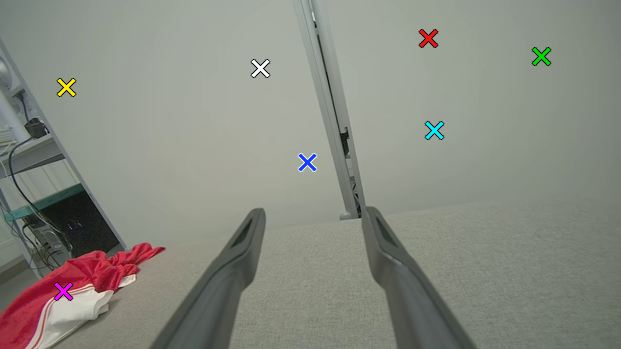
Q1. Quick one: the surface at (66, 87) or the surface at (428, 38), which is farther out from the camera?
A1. The surface at (66, 87)

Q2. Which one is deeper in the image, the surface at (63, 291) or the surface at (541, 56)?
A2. The surface at (541, 56)

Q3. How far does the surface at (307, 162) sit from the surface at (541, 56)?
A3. About 618 mm

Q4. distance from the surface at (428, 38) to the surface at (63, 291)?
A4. About 899 mm

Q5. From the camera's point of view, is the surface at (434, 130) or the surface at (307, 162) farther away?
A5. The surface at (307, 162)

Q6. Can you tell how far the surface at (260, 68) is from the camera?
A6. About 646 mm

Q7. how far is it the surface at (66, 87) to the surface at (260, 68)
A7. About 692 mm

